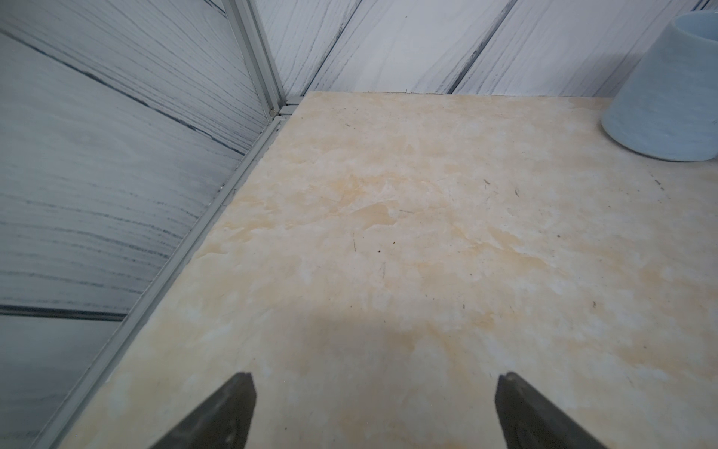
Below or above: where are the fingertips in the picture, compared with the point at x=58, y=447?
Above.
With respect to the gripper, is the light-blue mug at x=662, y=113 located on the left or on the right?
Right.
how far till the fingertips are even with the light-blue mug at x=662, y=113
~18.4 centimetres.
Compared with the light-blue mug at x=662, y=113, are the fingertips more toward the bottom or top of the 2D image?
Bottom.
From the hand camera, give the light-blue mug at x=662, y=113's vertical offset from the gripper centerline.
Up 7.9 centimetres.
